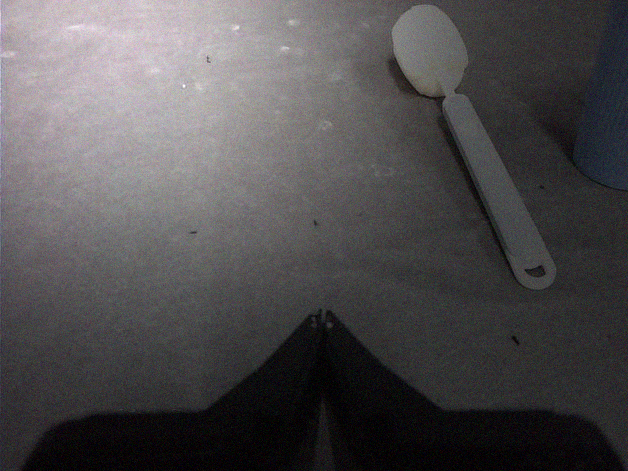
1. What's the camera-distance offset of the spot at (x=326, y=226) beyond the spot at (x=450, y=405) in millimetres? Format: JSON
{"answer_mm": 77}
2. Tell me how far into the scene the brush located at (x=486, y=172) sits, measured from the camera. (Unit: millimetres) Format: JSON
{"answer_mm": 269}
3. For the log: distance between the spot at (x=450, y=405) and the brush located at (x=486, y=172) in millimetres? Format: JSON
{"answer_mm": 145}
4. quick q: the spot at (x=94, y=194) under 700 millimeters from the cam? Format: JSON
{"answer": true}
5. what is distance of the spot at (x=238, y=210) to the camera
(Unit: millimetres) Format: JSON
{"answer_mm": 275}
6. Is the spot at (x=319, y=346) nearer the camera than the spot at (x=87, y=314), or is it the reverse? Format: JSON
{"answer": "spot at (x=319, y=346)"}
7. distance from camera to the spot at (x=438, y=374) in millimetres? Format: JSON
{"answer_mm": 194}
